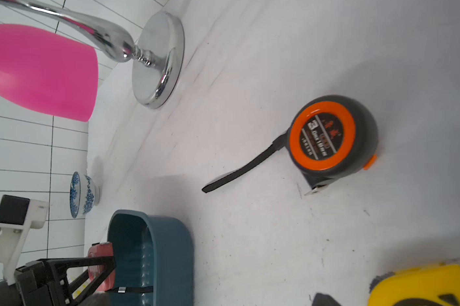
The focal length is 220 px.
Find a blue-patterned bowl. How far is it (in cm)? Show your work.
Pixel: (84, 190)
Edge pixels: (83, 214), (85, 175)
Size in the image = √((85 - 83)² + (214 - 175)²) = 39 px
Actual size ≈ 9.8 cm
Depth = focal length × actual size / size in the image = 220 × 9.8 / 39 = 55.3 cm
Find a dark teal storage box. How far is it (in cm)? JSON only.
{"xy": [138, 252], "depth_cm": 38.8}
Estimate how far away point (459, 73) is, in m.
0.130
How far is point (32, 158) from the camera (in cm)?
67.0
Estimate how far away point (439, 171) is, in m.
0.135
